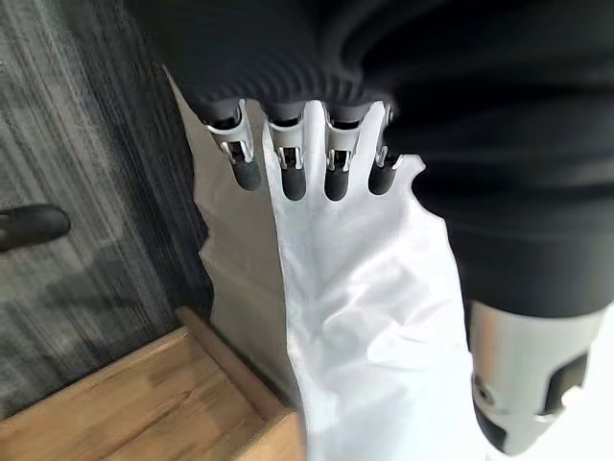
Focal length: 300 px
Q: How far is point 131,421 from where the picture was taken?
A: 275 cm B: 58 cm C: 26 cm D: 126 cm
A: B
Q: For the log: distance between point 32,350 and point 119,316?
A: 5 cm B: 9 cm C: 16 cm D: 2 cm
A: C
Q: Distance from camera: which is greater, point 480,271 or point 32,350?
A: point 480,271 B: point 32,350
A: B
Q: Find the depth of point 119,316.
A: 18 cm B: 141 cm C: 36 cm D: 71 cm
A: D
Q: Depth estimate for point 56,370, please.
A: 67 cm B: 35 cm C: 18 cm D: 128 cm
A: A
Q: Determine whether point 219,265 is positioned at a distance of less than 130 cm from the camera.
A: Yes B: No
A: A
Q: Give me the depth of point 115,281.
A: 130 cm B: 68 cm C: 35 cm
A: B
